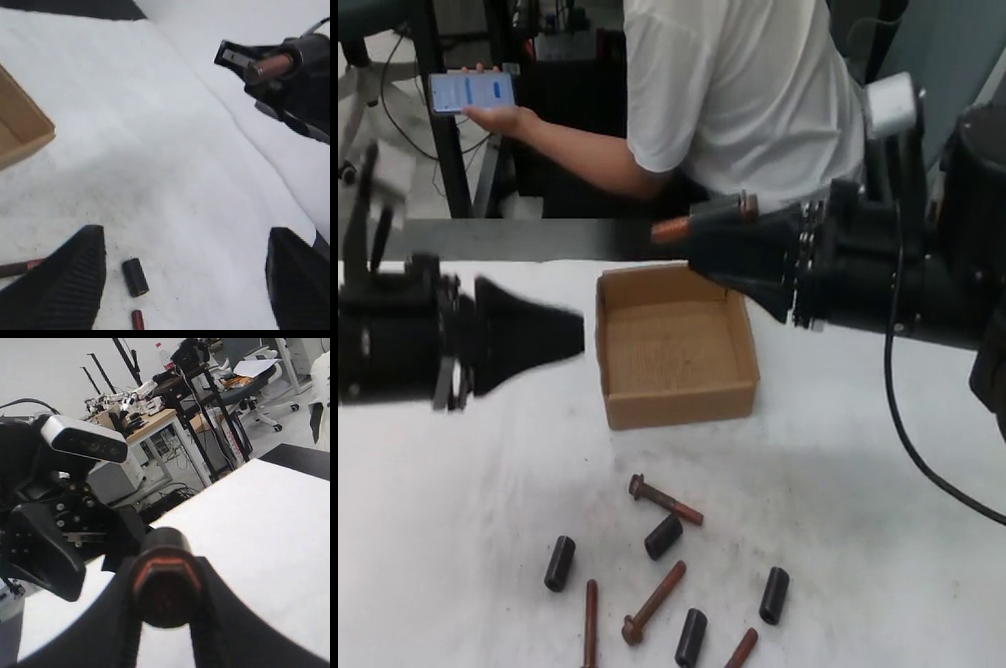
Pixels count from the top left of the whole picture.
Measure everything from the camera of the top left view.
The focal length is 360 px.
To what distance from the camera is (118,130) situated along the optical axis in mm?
489

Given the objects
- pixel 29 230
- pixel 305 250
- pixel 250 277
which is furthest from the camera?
pixel 250 277

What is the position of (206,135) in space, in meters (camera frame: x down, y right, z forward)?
(-0.053, 0.076, 0.662)

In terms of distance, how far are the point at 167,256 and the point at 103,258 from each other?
307 millimetres

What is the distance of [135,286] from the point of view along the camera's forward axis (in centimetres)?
35.0

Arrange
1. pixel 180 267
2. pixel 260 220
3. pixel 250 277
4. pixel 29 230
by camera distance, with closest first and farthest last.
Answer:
1. pixel 29 230
2. pixel 180 267
3. pixel 250 277
4. pixel 260 220

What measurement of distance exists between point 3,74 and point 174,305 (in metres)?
0.283

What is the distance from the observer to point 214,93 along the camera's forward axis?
77.9cm

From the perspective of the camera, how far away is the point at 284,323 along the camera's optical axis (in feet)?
0.337

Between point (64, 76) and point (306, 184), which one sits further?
point (306, 184)

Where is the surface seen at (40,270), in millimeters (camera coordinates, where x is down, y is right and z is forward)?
(25, -29, 88)

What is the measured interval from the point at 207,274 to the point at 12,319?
15.73 inches

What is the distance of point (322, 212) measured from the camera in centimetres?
73.4

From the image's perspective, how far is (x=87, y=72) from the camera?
51.6 cm

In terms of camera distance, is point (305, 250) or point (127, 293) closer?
point (305, 250)

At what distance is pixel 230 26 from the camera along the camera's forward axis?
0.702m

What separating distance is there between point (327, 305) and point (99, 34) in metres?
0.604

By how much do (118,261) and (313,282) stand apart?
30.1 cm

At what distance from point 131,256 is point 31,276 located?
0.303 meters

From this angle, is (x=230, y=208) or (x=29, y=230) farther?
(x=230, y=208)

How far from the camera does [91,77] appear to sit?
20.32 inches

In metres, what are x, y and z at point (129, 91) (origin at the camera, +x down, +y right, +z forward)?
(-0.116, -0.055, 0.568)

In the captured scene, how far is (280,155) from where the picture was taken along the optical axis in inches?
29.24
